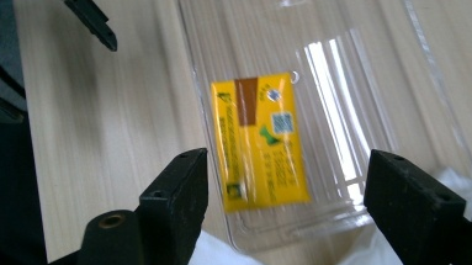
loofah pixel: Not visible
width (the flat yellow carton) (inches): 1.5
